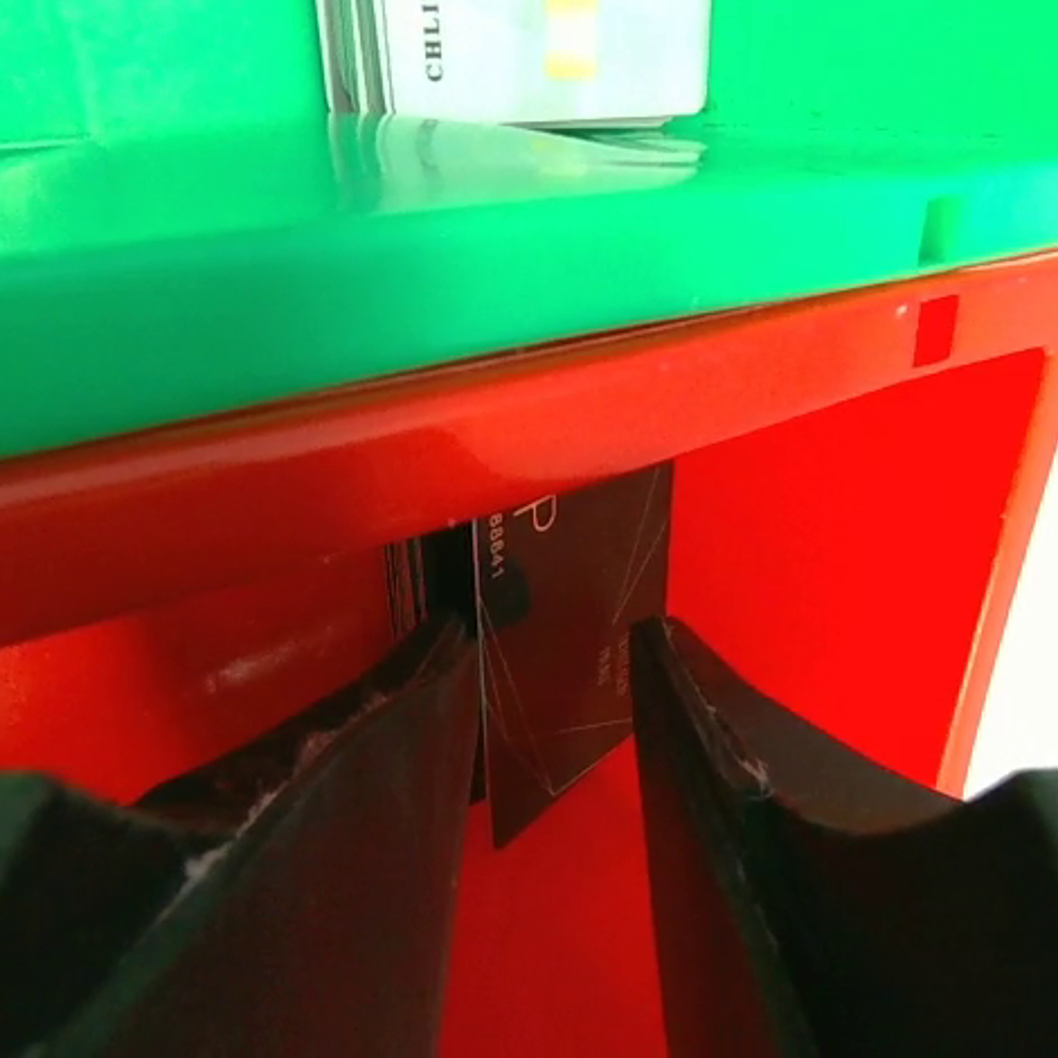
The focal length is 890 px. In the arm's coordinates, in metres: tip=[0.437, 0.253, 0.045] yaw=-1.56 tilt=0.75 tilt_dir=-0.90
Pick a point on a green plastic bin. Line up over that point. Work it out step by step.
Green plastic bin: at (19, 136)
Where the gripper would land: (534, 605)
Gap right in the picture ≈ -0.060 m
Gap up in the picture ≈ 0.077 m
Picture right, in the arm's axes = (cos(yaw), sin(yaw)) = (cos(-1.56), sin(-1.56)) = (0.011, -1.000)
Picture up, in the arm's axes = (-sin(yaw), cos(yaw)) = (1.000, 0.011)
Move = gap right × picture right + gap up × picture up = -0.060 × (0.011, -1.000) + 0.077 × (1.000, 0.011) = (0.076, 0.061) m
New position = tip + move = (0.437, 0.253) + (0.076, 0.061) = (0.513, 0.314) m
Distance to move = √(0.076² + 0.061²) = 0.097 m
Already lined up (within 0.02 m)? 0.097 ≥ 0.02, so no
